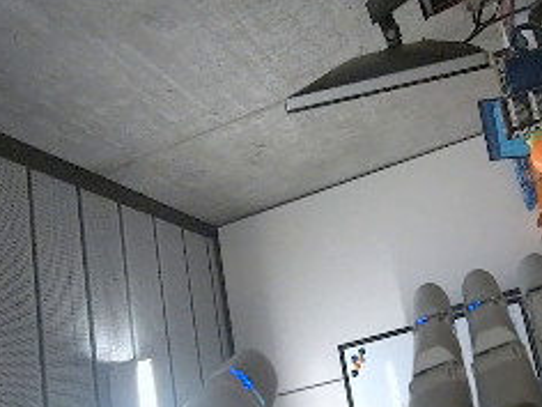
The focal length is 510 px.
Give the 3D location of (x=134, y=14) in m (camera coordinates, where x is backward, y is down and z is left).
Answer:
(-1.500, -0.432, 0.327)

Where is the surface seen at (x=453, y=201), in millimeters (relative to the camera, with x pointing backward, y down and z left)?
(-2302, -14, -864)

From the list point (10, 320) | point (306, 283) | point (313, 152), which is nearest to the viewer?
point (10, 320)

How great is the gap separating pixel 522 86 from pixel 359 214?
5.924 feet

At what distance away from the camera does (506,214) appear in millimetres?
2173

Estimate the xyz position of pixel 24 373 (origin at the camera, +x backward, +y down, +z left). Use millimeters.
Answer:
(-1669, 482, 719)

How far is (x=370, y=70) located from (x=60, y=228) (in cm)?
138.9

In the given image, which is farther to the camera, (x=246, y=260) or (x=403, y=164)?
(x=246, y=260)

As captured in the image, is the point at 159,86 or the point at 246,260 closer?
the point at 159,86

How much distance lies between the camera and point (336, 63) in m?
1.75

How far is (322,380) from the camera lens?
235.0 centimetres

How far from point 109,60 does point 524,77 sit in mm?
1243

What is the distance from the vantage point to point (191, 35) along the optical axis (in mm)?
1587

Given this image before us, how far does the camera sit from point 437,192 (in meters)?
2.35

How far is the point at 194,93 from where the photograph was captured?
71.45 inches

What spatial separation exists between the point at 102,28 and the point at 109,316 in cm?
94.6

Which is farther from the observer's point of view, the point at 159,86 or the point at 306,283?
the point at 306,283

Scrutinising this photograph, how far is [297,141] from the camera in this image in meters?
2.17

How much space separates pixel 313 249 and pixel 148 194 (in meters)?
0.78

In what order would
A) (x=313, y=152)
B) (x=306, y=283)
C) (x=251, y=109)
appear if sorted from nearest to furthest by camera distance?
(x=251, y=109), (x=313, y=152), (x=306, y=283)

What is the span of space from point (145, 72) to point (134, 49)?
0.09 m

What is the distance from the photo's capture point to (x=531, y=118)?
65.4 centimetres

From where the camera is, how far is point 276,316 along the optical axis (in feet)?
8.40
